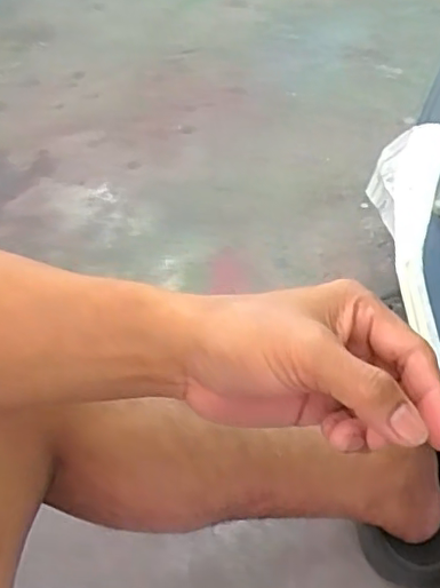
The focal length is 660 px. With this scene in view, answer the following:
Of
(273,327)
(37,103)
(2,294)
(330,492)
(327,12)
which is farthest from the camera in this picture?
(327,12)

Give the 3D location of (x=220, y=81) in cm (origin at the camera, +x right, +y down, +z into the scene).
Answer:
(0.0, -34.1, 103.4)

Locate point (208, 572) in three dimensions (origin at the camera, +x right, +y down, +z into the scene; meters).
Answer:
(-0.009, 0.255, 0.640)

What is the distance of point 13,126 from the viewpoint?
1.001 meters

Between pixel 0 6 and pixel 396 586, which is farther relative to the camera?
pixel 0 6

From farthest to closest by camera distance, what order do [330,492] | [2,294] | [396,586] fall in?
[396,586] → [330,492] → [2,294]

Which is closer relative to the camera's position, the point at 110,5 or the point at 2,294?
the point at 2,294

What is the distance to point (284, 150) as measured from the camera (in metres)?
0.939

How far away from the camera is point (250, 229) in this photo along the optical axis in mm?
869

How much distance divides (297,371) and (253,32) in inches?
38.14

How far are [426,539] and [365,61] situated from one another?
75.6 centimetres

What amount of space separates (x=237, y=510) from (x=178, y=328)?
0.261 m

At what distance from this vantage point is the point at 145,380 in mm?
348

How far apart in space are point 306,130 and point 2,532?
2.282 feet

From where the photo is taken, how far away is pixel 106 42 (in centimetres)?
112.2

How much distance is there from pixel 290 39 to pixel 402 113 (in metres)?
0.274

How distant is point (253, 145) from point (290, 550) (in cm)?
54.8

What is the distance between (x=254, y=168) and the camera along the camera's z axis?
0.927 metres

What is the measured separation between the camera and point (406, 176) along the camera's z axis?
2.355 ft

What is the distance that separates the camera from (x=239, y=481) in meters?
0.518

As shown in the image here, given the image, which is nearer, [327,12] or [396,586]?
[396,586]

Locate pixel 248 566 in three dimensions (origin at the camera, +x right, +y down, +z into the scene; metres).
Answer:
(0.028, 0.250, 0.639)

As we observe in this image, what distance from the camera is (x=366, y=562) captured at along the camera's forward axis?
62.6 centimetres
